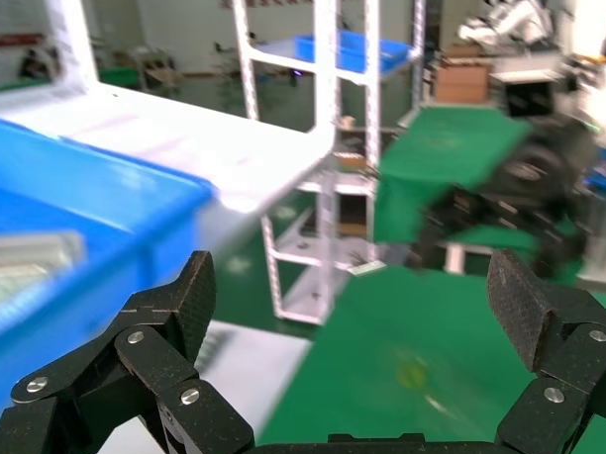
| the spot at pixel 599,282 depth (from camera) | 1.898 m. |
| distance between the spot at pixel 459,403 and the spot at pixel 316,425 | 0.197 m. |
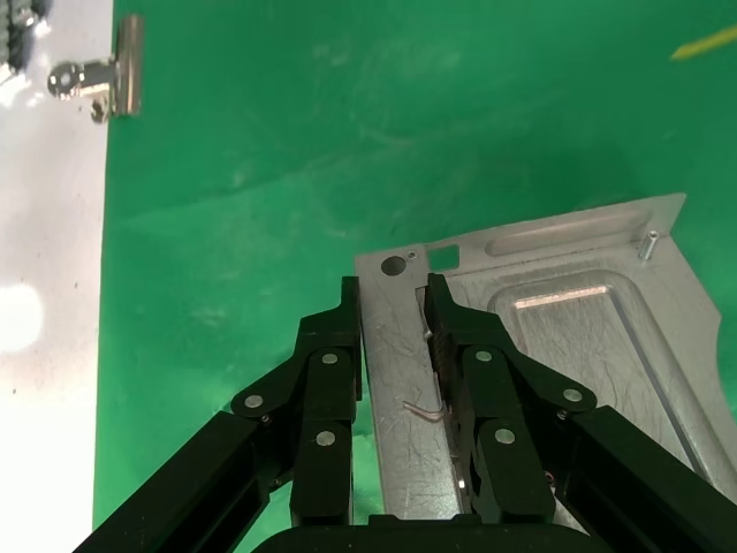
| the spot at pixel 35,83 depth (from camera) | 0.559 m. |
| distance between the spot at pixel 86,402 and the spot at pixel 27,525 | 0.118 m. |
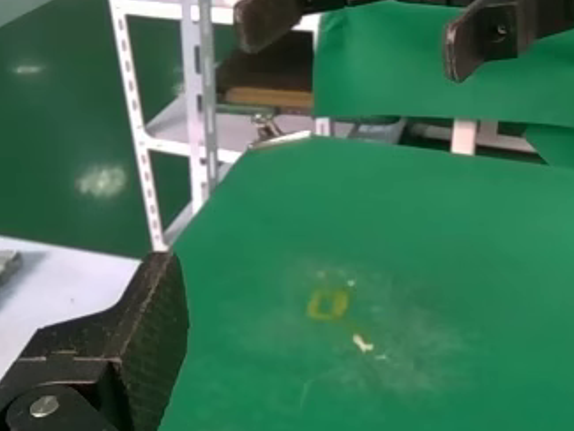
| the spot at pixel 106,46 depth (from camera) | 3.441 m. |
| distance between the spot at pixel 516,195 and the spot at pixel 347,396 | 0.327 m. |
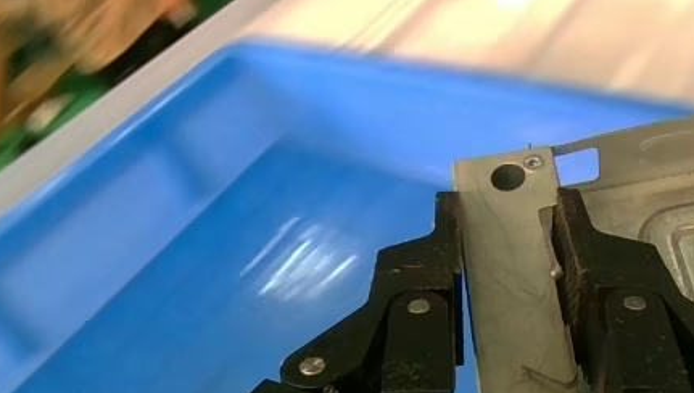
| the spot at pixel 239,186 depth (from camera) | 0.427 m. |
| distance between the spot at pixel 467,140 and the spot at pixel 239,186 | 0.146 m. |
